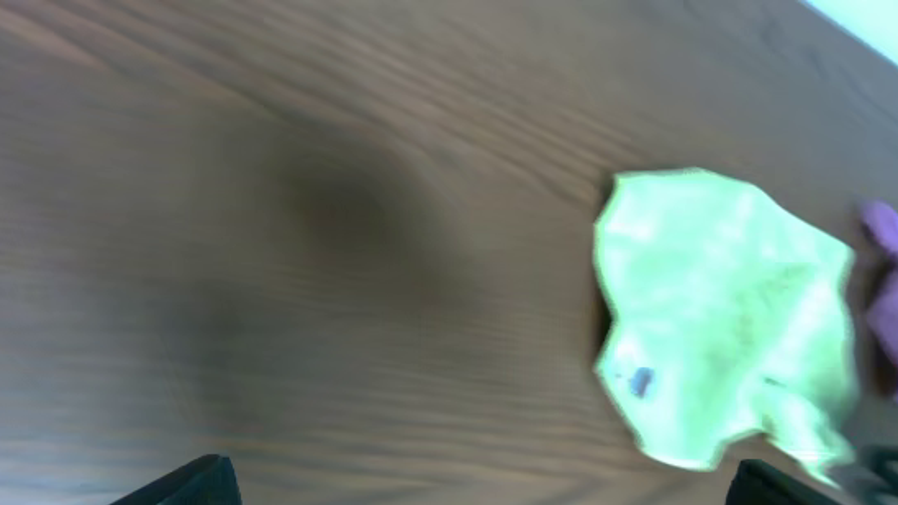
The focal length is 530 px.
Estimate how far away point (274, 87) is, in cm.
27.2
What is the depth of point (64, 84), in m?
0.225
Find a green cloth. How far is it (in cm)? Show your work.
Pixel: (726, 363)
Endpoints: (723, 177), (727, 441)
Apparent size = √((727 - 723)² + (441 - 177)²) = 264 px
Actual size ≈ 20.2 cm
Distance = focal length × actual size / apparent size = 530 × 20.2 / 264 = 40.6 cm
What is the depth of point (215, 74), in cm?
25.8
